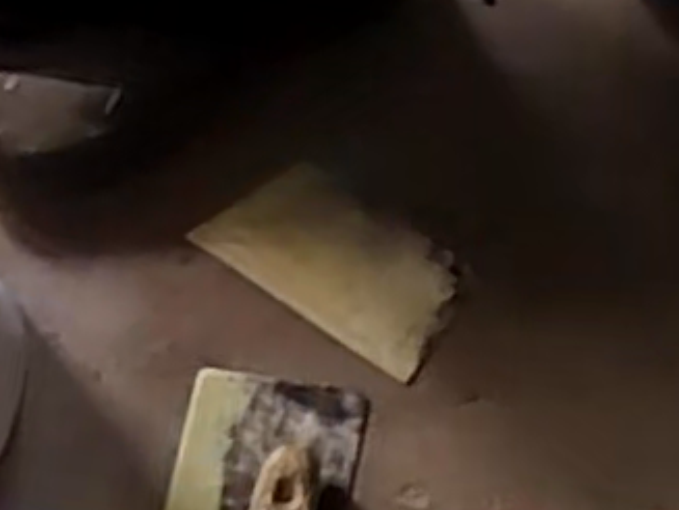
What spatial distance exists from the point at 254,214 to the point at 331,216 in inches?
1.68

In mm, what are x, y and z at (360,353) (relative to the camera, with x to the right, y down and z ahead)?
(11, 52, 681)

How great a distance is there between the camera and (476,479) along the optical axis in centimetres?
65.0

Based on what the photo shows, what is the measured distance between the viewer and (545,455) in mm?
650

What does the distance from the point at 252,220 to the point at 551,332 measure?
176mm

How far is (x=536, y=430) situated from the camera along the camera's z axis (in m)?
0.654

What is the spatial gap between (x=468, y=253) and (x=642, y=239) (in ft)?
0.319

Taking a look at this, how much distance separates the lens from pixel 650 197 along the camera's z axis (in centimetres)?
70.3

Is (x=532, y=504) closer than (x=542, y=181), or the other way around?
(x=532, y=504)

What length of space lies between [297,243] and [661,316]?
202 mm

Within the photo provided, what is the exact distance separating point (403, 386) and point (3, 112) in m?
0.266

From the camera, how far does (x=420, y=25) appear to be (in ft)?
2.507

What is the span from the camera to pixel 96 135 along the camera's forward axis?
0.701 m

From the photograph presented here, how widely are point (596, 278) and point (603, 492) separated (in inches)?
4.58

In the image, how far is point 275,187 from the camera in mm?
720

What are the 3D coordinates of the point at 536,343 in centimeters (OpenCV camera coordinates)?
(10.4, 4.7, 67.1)

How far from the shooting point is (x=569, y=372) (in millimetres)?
663

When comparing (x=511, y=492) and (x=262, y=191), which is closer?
(x=511, y=492)

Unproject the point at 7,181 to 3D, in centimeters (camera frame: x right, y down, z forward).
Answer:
(-17.9, -4.1, 70.8)

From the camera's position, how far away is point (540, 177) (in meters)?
0.719
